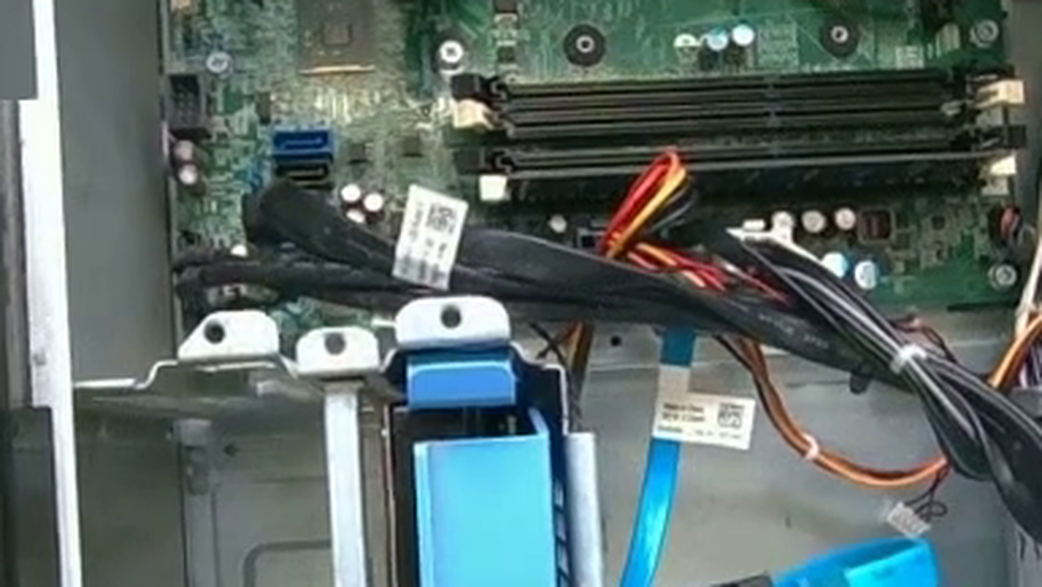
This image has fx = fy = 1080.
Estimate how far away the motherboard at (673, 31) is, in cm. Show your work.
Actual size ≈ 24.4 cm
Edge pixels: (163, 31), (1002, 31)
Size in the image = 1002 - 163 = 839 px
Depth = focal length × actual size / size in the image = 1080 × 24.4 / 839 = 31.4 cm
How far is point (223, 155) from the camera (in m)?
0.305
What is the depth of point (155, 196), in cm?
29.0
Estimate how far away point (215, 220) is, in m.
0.304
